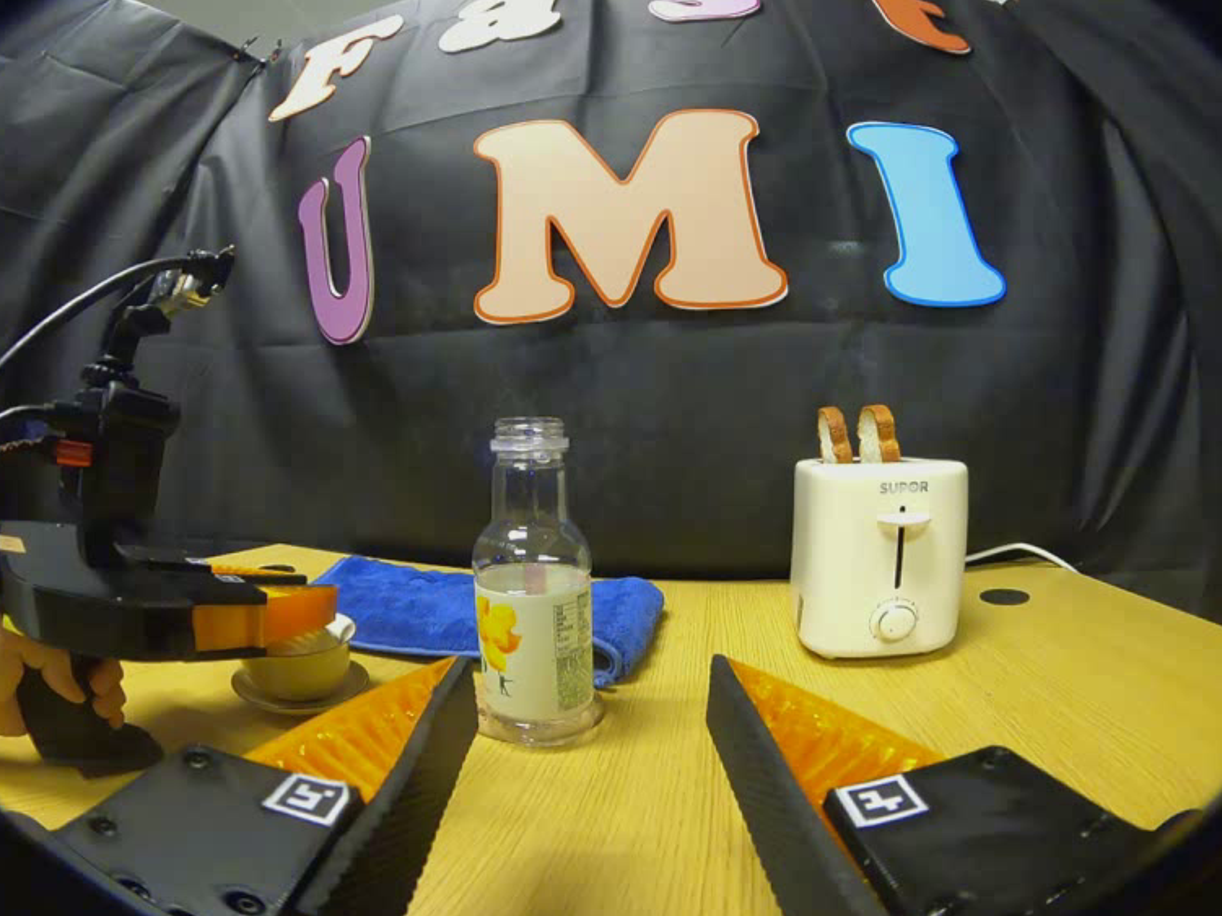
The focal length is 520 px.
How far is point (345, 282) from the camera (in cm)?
61.7
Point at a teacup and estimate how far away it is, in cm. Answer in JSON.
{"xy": [298, 667], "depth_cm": 23.6}
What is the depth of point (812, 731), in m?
0.096
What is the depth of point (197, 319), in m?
0.708
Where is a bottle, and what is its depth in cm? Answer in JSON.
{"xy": [534, 591], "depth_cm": 24.0}
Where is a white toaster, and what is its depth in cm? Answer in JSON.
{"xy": [881, 558], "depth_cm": 31.6}
